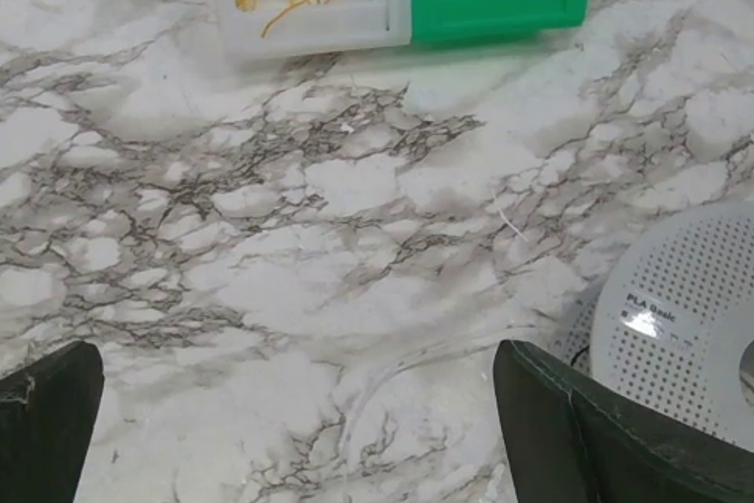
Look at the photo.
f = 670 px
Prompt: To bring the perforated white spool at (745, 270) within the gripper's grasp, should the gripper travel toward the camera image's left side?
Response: no

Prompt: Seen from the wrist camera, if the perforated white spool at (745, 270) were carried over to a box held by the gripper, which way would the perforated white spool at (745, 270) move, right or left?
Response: left

